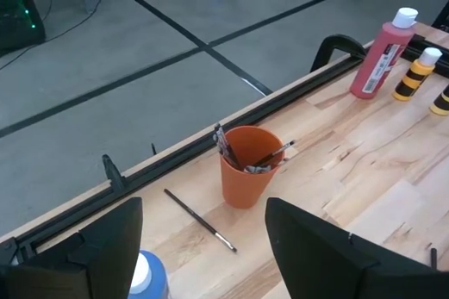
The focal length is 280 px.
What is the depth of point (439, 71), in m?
0.610
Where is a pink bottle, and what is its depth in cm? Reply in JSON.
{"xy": [395, 34], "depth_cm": 46.1}
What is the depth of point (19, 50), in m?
2.361
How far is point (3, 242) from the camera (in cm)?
37.0
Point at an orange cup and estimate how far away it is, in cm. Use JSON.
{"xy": [254, 142], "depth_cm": 38.5}
